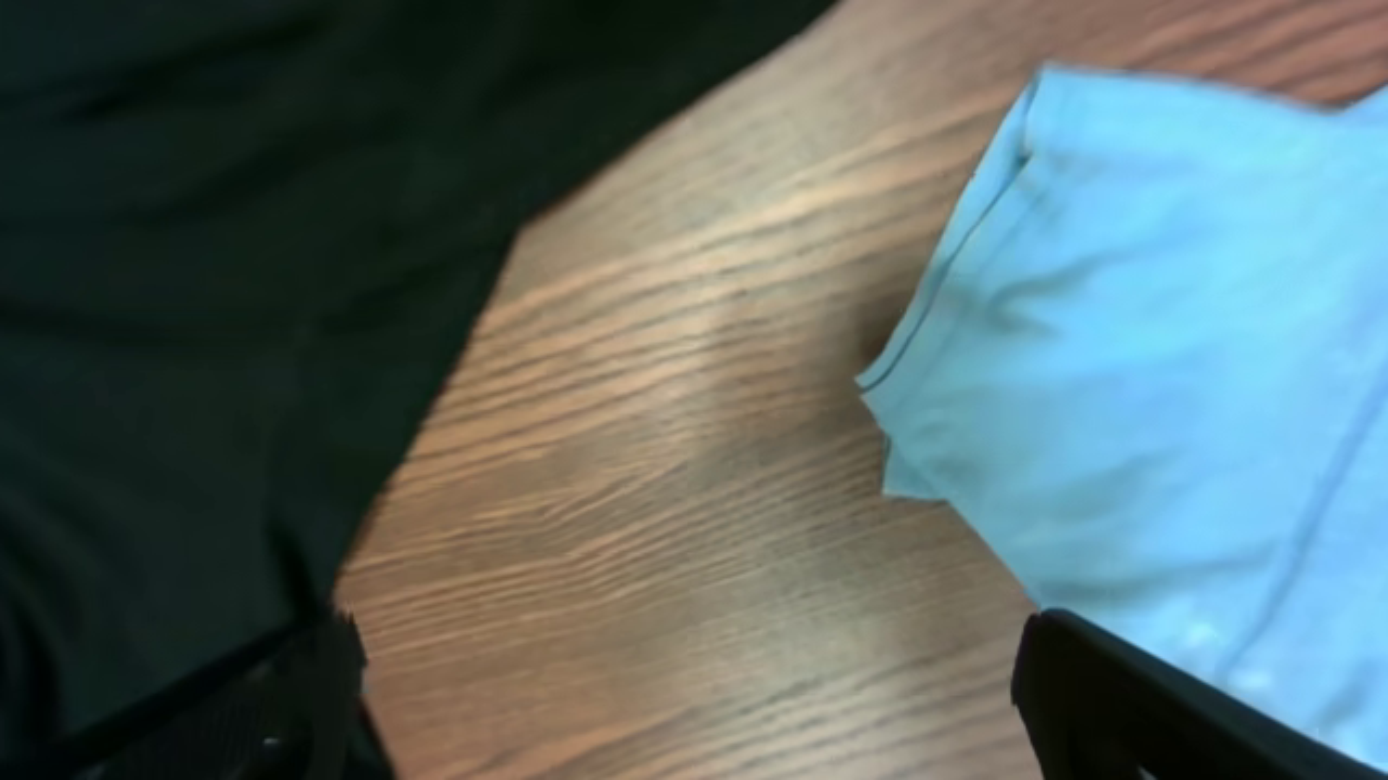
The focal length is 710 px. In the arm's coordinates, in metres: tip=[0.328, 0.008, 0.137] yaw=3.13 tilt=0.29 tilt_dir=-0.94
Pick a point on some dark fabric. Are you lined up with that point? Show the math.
Dark fabric: at (283, 161)
Going straight down, the gripper lands at: (765, 408)
Gap right in the picture ~ -0.176 m
Gap up in the picture ~ 0.083 m
Picture right, in the arm's axes = (cos(yaw), sin(yaw)) = (cos(3.13), sin(3.13)) = (-1.000, 0.012)
Picture up, in the arm's axes = (-sin(yaw), cos(yaw)) = (-0.012, -1.000)
Move = gap right * picture right + gap up * picture up = -0.176 * (-1.000, 0.012) + 0.083 * (-0.012, -1.000) = (0.175, -0.085) m
Goal = tip + move = (0.328, 0.008) + (0.175, -0.085) = (0.503, -0.077) m
Distance to move = sqrt(0.175**2 + (-0.085)**2) = 0.195 m
Lined up (within 0.02 m)? 0.195 >= 0.02, so no
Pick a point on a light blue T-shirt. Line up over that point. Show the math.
Light blue T-shirt: at (1124, 382)
Going straight down, the gripper lands at: (765, 408)
Gap right in the picture ~ 0.108 m
Gap up in the picture ~ 0.014 m
Picture right, in the arm's axes = (cos(yaw), sin(yaw)) = (cos(3.13), sin(3.13)) = (-1.000, 0.012)
Picture up, in the arm's axes = (-sin(yaw), cos(yaw)) = (-0.012, -1.000)
Move = gap right * picture right + gap up * picture up = 0.108 * (-1.000, 0.012) + 0.014 * (-0.012, -1.000) = (-0.108, -0.013) m
Goal = tip + move = (0.328, 0.008) + (-0.108, -0.013) = (0.220, -0.005) m
Distance to move = sqrt((-0.108)**2 + (-0.013)**2) = 0.109 m
Lined up before moving (within 0.02 m)? 0.109 >= 0.02, so no
